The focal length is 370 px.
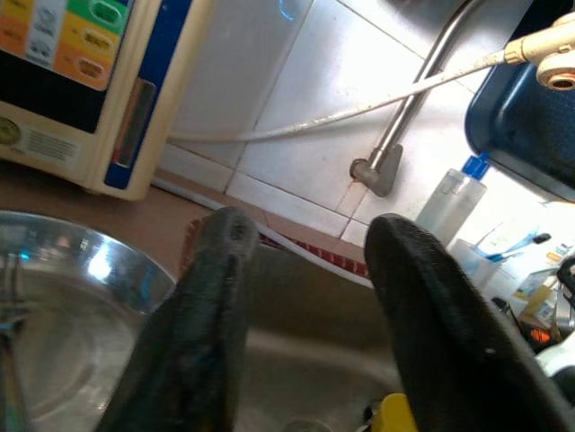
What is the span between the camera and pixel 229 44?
1.380 ft

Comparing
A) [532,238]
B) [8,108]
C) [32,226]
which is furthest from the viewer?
[532,238]

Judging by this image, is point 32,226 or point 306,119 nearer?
point 32,226

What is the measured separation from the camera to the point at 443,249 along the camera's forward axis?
0.262 ft

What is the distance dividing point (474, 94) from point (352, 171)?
216mm

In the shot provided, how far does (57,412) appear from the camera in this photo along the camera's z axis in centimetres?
16.0

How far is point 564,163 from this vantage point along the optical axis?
51.4cm

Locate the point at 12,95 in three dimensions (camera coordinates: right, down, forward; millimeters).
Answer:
(-189, -82, 243)

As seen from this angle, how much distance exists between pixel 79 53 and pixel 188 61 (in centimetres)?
7.2

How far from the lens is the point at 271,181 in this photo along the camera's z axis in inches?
19.73

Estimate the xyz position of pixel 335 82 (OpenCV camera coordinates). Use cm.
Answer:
(5.9, -17.6, 46.9)

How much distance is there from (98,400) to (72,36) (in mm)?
224

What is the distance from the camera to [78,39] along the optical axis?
0.24 metres

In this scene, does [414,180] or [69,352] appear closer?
[69,352]

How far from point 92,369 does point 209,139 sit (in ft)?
1.06

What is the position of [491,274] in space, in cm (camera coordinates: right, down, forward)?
(32.2, 9.1, 57.2)

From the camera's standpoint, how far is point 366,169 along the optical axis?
49.2 cm

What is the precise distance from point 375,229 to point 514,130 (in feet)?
1.67

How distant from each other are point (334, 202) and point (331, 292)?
13.6cm

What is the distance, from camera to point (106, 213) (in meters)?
0.31

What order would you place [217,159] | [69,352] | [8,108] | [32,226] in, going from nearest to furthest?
[69,352]
[32,226]
[8,108]
[217,159]

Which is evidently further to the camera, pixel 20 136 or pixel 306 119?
pixel 306 119

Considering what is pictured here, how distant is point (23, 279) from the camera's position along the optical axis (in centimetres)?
20.8
